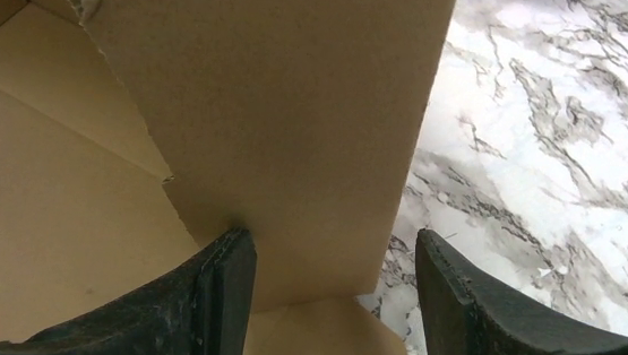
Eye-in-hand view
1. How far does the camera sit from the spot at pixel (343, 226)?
160 mm
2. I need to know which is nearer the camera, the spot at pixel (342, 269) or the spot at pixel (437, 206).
the spot at pixel (342, 269)
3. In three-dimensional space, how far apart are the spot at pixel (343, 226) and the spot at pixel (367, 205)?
15 mm
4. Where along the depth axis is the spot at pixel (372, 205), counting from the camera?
150 mm
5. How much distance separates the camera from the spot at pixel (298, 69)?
100 mm
